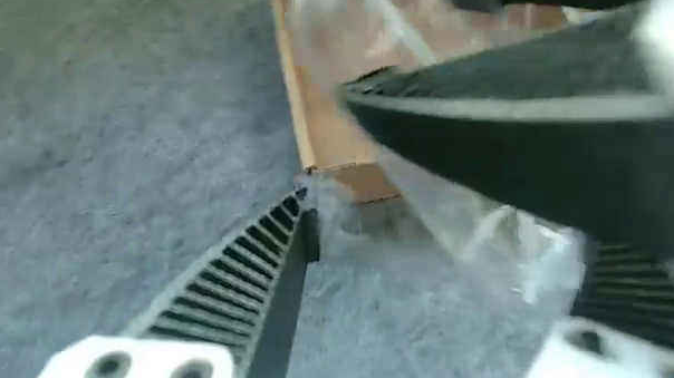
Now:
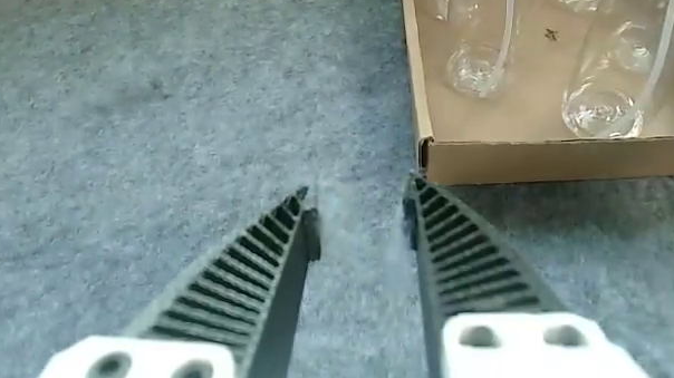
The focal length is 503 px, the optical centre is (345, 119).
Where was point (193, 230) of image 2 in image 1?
[100, 294]
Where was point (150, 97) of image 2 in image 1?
[44, 166]
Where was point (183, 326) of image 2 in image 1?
on the gripper
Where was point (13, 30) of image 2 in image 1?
out of view
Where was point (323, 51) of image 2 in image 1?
[214, 97]
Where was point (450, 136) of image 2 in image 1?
[340, 160]
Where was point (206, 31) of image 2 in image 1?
[96, 92]
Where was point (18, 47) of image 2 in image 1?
out of view
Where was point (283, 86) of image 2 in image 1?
[180, 136]
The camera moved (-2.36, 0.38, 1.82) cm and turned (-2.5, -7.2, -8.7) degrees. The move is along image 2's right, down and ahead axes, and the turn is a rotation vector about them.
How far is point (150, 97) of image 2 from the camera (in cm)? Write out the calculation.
Same point in image 1: (44, 166)
Lens distortion: small
Corrected for the turn = (44, 166) rotated by (2.5, 7.2, 8.7) degrees = (123, 103)
Shift in x = 123 − 150 = -27 px
Pixels from centre = 123 − 345 = -222 px
Depth = (focal length × move right − pixels from centre × move ahead) / shift = (503 × (-2.36) − (-222) × 1.82) / (-27) = (-1187.08 − (-404.04)) / (-27) = -783.04 / (-27) = 29.0 cm
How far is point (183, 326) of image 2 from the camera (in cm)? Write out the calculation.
Same point in image 1: it moves with the camera, so can't triangulate
Estimated depth ≈ 8.2 cm
